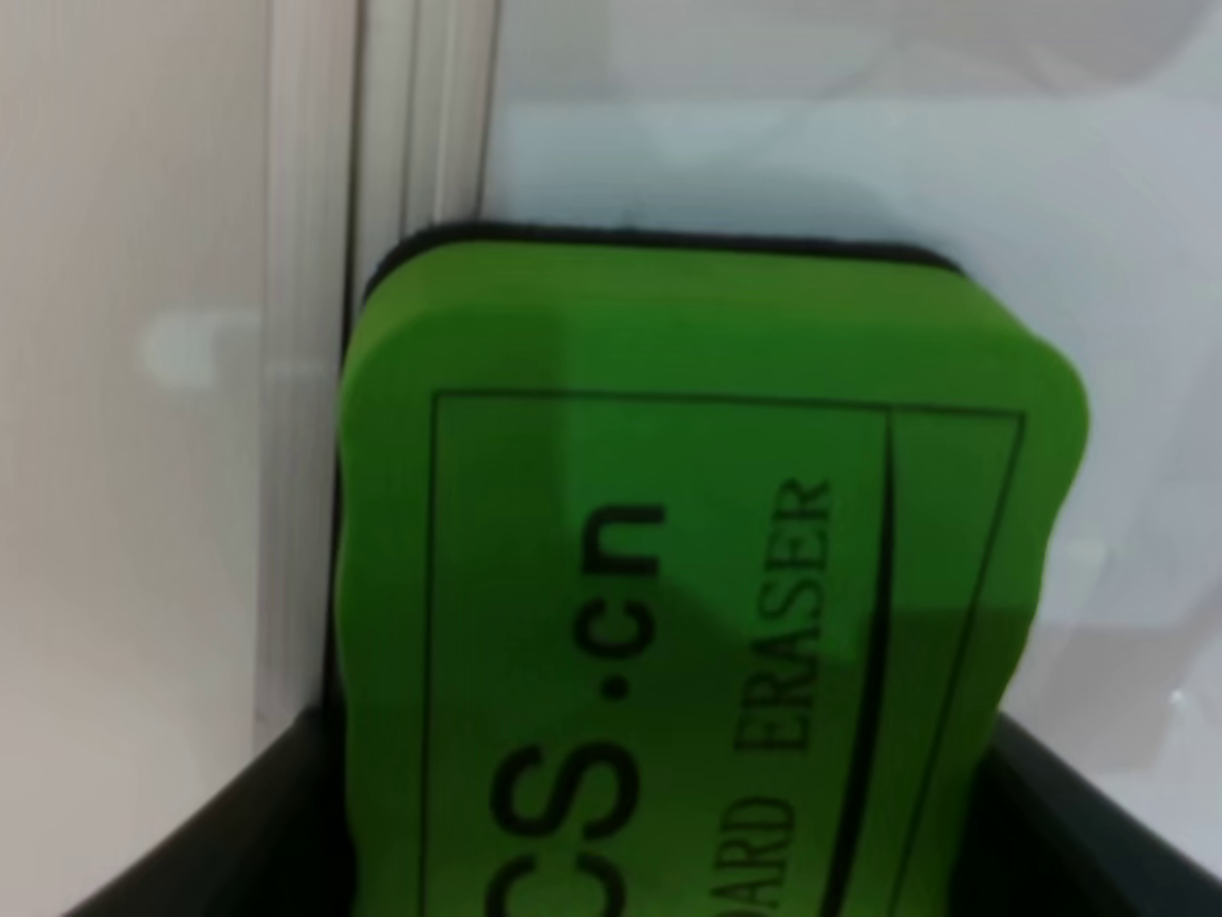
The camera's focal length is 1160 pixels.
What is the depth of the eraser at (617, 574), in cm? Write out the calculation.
True size ≈ 5.5 cm
Edges: (337, 568), (1039, 585)
Apparent size = √((1039 − 337)² + (585 − 568)²) = 702 px
Distance = focal length × true size / apparent size = 1160 × 5.5 / 702 = 9.1 cm
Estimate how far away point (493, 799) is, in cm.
9.7
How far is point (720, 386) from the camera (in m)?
0.084
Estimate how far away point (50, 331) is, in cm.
9.9
